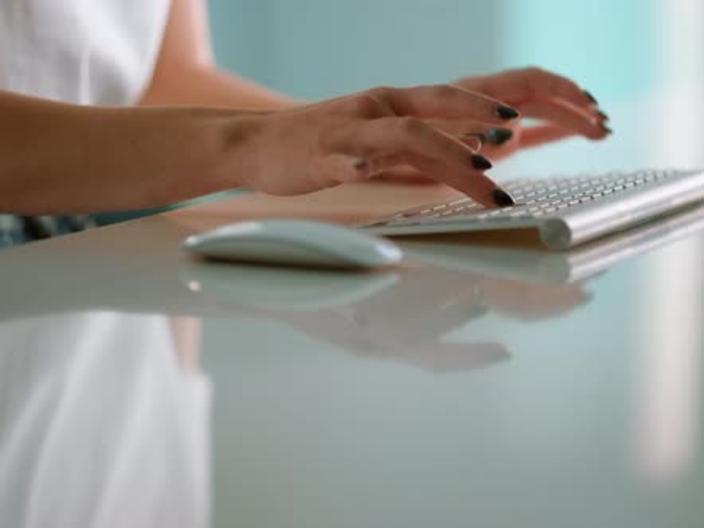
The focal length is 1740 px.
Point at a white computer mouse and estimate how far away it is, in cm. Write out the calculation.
Pixel: (293, 245)
Endpoints: (187, 239), (400, 250)
Size in the image = sqrt((400 - 187)**2 + (250 - 239)**2) = 213 px
Physical size ~ 11.0 cm
Distance = focal length * physical size / size in the image = 1740 * 11.0 / 213 = 89.9 cm
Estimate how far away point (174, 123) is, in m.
1.073
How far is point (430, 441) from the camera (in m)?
0.655
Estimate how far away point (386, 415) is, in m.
0.680
